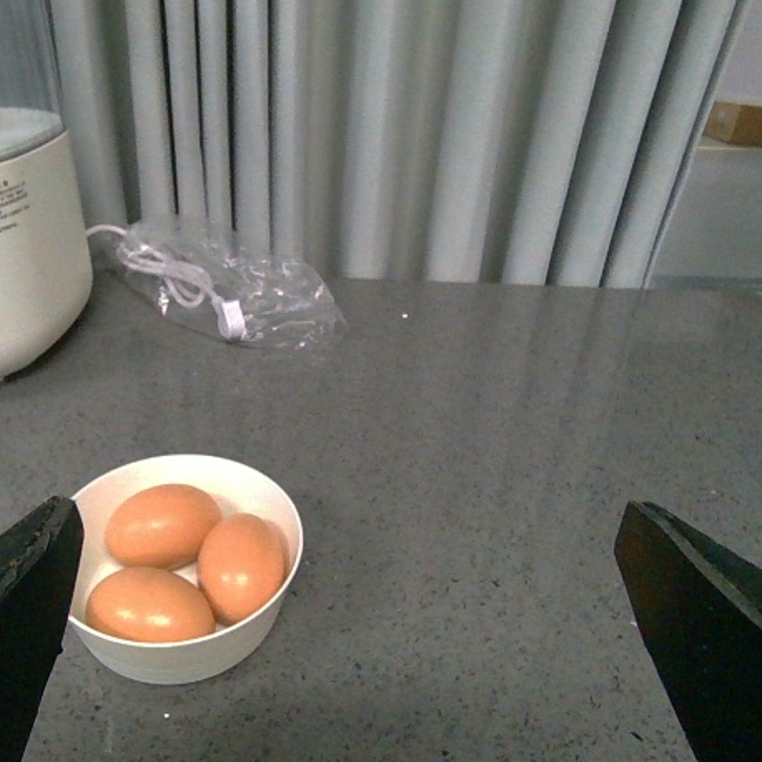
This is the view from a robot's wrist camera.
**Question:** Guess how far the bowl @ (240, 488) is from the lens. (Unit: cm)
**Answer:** The bowl @ (240, 488) sits about 34.7 centimetres away.

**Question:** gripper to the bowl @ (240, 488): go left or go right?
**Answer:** I'd say left.

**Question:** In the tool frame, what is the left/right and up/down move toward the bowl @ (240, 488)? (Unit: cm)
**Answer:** It's 3.1 centimetres left and 15.7 centimetres down in the gripper's frame.

